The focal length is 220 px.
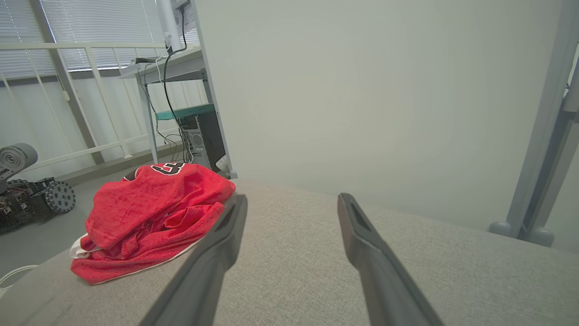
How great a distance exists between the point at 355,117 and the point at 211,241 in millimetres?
567

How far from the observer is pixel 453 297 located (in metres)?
0.19

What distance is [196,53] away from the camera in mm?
859

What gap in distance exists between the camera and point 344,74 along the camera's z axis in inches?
21.74

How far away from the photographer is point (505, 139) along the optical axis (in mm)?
422

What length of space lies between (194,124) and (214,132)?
5.84 inches

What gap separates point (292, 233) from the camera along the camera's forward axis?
12.16 inches

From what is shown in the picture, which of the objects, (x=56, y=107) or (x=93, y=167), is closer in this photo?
(x=56, y=107)

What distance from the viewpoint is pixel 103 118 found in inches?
74.24

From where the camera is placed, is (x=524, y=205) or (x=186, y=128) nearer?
(x=524, y=205)

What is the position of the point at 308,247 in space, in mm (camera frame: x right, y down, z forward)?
(23, 83, 278)

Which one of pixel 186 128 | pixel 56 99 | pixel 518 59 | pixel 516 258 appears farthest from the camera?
pixel 56 99

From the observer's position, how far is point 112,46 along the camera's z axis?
1.76 meters

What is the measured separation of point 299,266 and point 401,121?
0.44 metres

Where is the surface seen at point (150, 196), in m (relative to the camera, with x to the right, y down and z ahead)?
(-0.192, 0.020, 0.305)

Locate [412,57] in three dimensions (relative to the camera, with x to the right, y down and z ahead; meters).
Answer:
(0.257, -0.261, 0.461)

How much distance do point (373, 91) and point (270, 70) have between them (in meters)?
0.31

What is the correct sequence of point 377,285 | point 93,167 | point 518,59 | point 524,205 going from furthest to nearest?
point 93,167 > point 524,205 > point 518,59 > point 377,285

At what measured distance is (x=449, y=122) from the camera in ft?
1.52

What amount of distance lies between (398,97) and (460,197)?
0.887 ft

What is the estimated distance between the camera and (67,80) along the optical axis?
1670mm

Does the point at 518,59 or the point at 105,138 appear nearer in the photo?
the point at 518,59

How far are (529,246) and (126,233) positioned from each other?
1.588 ft
